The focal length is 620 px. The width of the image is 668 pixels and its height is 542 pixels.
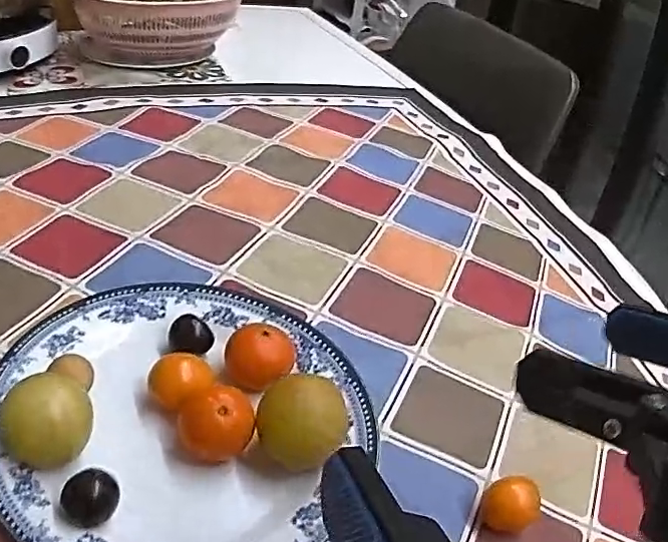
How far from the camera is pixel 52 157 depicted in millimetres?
539

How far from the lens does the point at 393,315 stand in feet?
1.47

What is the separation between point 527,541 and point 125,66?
2.373 feet

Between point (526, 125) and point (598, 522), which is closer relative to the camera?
point (598, 522)

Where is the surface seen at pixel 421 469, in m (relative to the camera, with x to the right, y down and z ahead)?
(0.055, 0.111, 0.341)

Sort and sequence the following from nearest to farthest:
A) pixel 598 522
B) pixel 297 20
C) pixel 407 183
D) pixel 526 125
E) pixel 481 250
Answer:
pixel 598 522 → pixel 481 250 → pixel 407 183 → pixel 526 125 → pixel 297 20

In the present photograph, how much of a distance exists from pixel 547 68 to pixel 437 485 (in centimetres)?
65.7

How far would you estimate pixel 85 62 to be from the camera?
0.77 metres

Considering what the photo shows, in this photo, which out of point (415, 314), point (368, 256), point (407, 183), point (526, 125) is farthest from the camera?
point (526, 125)

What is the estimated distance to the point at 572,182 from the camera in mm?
1783

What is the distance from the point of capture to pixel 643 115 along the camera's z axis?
4.685 feet

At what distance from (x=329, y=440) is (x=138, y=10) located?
1.953 ft

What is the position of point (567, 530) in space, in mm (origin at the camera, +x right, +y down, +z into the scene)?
(147, 146, 326)

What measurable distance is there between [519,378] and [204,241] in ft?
1.11

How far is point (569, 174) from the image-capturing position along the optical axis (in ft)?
5.87

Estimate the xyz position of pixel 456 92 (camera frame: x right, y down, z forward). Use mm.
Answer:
(195, -262, 891)

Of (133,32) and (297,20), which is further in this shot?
(297,20)

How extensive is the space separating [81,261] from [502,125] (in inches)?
24.12

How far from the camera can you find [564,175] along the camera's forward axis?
1.81m

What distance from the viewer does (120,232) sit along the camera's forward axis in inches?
18.13

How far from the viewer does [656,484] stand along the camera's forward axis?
0.11m

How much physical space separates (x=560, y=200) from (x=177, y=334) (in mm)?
486

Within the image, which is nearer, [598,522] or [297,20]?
[598,522]
